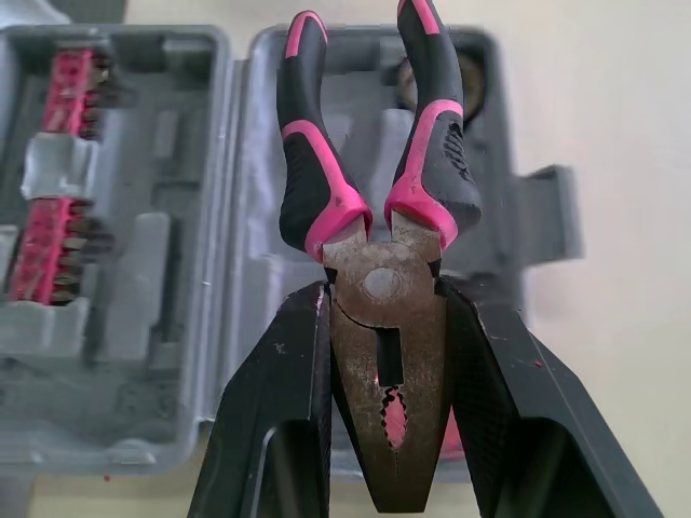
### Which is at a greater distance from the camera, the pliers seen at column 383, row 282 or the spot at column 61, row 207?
The spot at column 61, row 207, by depth.

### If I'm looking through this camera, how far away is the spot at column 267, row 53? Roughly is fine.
20 centimeters, roughly.

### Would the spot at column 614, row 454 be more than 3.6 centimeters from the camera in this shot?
Yes

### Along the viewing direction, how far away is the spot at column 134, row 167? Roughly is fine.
Around 20 centimeters.

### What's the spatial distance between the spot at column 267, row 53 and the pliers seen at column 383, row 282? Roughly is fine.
I get 16 centimeters.

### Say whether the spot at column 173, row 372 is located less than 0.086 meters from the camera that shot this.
No

